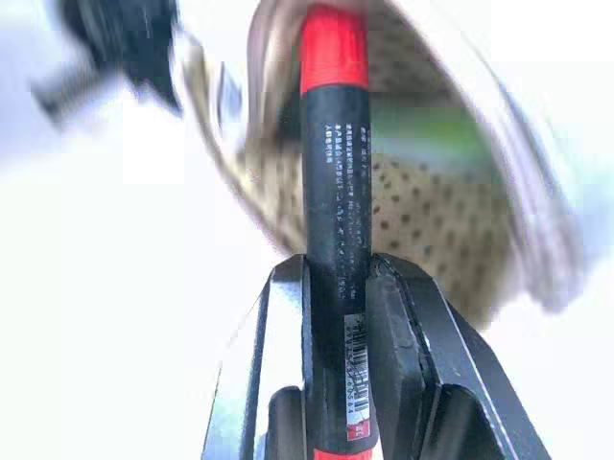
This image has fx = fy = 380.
Can you measure the surface at (285, 267) to the surface at (357, 78)? -> 4.6 centimetres
Find out if the surface at (365, 288) is farther than 5 centimetres from the camera -> Yes
What's the z-distance of the dark-barrelled marker @ (336, 192) from the camera? -> 8.7 centimetres
Tell me the distance from the viewpoint to the surface at (285, 267). -> 8.4 centimetres
Depth to the surface at (357, 78), please. -> 8.5 centimetres
